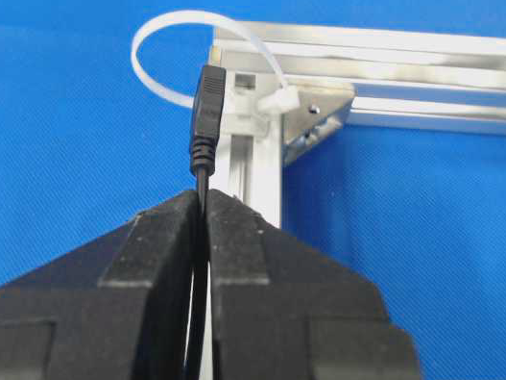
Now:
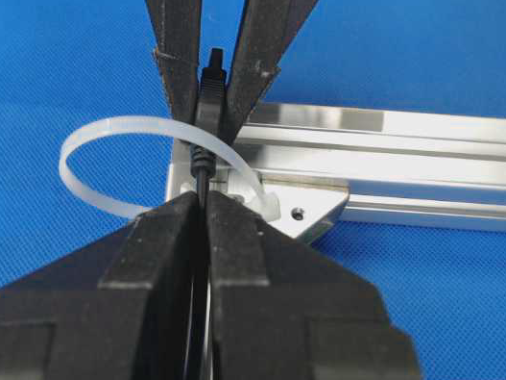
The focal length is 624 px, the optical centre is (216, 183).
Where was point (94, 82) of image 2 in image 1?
[137, 16]
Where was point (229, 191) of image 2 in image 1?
[256, 91]
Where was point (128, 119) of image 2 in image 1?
[181, 11]
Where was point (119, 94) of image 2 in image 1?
hidden
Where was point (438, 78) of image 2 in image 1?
[434, 14]
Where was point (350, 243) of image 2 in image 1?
[356, 144]
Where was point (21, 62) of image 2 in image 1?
[74, 0]
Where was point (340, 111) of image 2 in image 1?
[348, 29]
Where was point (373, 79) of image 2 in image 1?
[377, 15]
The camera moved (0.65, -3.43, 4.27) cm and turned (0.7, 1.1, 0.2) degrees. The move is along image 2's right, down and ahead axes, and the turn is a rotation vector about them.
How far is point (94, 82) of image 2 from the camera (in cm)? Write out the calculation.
In image 1: (137, 16)
Lens distortion: small
With the camera's turn undone = (137, 16) rotated by (-0.7, -1.1, -0.2) degrees = (124, 24)
Shift in y = 24 − 82 = -58 px
Pixels from centre = 24 − 183 = -159 px
Depth = (focal length × move down − pixels from centre × move ahead) ÷ shift = (624 × (-3.43) − (-159) × 4.27) ÷ (-58) = (-2140.32 − (-678.93)) ÷ (-58) = -1461.39 ÷ (-58) = 25.2 cm
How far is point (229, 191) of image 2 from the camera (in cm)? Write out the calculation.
In image 1: (256, 91)
Lens distortion: small
With the camera's turn undone = (256, 91) rotated by (-0.7, -1.1, -0.2) degrees = (244, 99)
Shift in y = 99 − 191 = -92 px
Pixels from centre = 99 − 183 = -84 px
Depth = (focal length × move down − pixels from centre × move ahead) ÷ shift = (624 × (-3.43) − (-84) × 4.27) ÷ (-92) = (-2140.32 − (-358.68)) ÷ (-92) = -1781.64 ÷ (-92) = 19.4 cm
